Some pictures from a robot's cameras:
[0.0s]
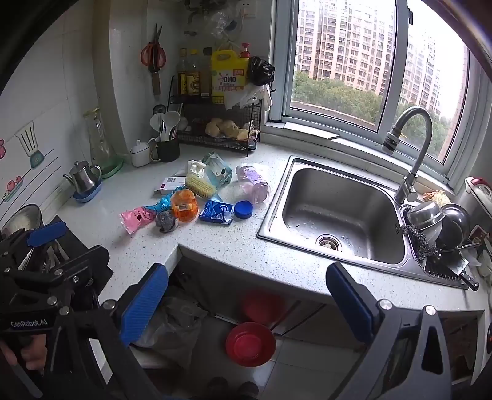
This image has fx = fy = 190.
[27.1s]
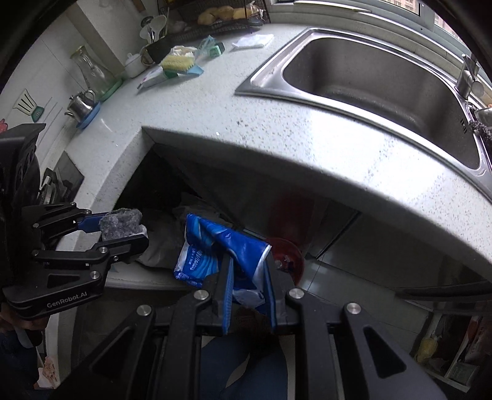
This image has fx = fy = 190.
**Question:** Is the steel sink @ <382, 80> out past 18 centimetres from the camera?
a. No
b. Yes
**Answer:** b

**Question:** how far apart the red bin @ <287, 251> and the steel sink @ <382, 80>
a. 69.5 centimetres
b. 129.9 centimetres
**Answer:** a

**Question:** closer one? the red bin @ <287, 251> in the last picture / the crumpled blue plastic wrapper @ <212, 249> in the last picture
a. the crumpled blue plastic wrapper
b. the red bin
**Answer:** a

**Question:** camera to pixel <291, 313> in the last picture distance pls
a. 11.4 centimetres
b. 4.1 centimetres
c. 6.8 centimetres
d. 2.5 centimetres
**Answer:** c

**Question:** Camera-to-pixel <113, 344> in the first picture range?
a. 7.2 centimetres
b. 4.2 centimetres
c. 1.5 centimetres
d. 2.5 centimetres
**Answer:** b

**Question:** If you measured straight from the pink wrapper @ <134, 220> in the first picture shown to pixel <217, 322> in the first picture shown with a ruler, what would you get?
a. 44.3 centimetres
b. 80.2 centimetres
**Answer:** b

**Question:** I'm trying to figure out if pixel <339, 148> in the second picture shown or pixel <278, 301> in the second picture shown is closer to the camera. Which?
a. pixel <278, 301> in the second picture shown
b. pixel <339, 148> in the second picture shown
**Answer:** a

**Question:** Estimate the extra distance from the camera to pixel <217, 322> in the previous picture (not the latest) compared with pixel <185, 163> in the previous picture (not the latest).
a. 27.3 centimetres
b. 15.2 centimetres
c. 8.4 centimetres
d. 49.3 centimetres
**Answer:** a

